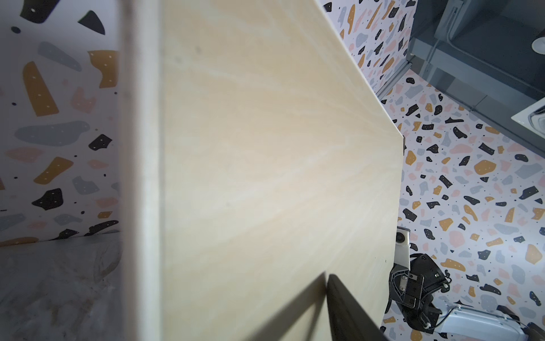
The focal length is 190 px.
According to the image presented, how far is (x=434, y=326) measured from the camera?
0.43 m

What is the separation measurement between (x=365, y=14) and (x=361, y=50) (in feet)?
0.35

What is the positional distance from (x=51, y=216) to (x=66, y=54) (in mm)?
260

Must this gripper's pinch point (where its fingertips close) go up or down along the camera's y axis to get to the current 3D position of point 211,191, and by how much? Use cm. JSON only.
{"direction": "up", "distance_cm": 4.7}

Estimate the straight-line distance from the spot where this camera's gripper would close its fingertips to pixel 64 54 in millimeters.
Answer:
299

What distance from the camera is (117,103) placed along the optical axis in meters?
0.27

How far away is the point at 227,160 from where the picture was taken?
44mm

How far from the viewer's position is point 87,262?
1.079 ft

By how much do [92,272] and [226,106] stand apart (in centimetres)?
44.0

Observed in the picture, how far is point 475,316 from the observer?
0.43 m

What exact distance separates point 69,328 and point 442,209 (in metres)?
1.08

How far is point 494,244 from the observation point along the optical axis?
680 mm

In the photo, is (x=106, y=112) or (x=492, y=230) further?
(x=492, y=230)

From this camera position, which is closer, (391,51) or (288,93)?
(288,93)

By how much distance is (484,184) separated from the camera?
697mm

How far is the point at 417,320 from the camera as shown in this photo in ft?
1.40

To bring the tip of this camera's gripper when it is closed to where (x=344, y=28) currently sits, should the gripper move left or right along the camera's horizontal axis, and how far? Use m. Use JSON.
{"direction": "right", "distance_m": 0.176}

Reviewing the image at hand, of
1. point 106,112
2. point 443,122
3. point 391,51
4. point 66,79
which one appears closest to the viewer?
point 66,79

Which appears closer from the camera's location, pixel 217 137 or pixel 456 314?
pixel 217 137

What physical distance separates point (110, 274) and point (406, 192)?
989 millimetres

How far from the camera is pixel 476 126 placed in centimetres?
71.0

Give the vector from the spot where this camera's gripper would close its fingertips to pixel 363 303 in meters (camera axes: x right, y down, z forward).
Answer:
(0.073, 0.043, 0.054)

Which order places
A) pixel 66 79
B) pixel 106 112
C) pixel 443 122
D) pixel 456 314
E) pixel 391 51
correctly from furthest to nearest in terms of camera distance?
pixel 443 122 → pixel 391 51 → pixel 456 314 → pixel 106 112 → pixel 66 79

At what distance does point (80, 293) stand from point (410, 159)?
1048 millimetres

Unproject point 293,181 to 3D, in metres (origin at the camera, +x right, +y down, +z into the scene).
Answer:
(0.008, 0.002, 0.061)

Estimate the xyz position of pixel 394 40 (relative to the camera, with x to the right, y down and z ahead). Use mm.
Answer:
(425, -428, 649)

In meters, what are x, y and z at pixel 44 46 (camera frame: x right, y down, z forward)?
(-0.226, -0.121, 0.191)
